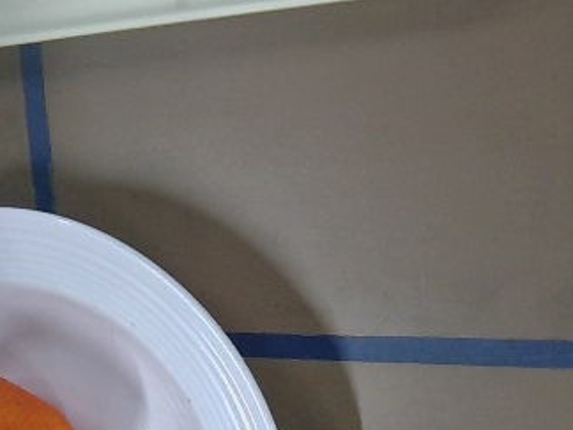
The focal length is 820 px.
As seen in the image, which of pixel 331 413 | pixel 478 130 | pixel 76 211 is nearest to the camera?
pixel 478 130

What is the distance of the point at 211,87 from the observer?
11.88 inches

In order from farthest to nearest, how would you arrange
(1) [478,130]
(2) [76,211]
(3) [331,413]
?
(2) [76,211]
(3) [331,413]
(1) [478,130]

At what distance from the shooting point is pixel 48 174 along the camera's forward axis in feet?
1.07

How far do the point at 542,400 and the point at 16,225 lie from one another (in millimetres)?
198

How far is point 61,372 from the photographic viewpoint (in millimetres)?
331

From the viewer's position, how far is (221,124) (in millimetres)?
302

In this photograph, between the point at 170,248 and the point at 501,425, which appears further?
the point at 170,248

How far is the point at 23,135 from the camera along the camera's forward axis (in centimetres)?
32.8

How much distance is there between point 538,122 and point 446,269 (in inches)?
2.26

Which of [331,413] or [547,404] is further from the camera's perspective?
[331,413]

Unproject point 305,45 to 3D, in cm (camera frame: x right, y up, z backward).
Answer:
(0.6, 5.9, -28.9)

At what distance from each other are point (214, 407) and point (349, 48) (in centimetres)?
13.5

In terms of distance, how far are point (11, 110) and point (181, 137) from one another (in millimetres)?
75

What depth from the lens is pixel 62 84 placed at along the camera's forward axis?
12.59 inches

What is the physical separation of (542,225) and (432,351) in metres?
0.06

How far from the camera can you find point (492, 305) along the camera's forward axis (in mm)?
282

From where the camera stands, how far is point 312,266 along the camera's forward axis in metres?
0.30

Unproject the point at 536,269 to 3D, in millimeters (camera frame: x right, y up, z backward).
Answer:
(84, -19, -276)

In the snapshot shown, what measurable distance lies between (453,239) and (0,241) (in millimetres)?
166

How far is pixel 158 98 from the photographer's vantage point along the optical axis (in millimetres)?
309

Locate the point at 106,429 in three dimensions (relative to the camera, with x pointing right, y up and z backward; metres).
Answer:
(-0.074, -0.088, -0.330)

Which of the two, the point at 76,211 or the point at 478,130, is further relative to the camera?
the point at 76,211
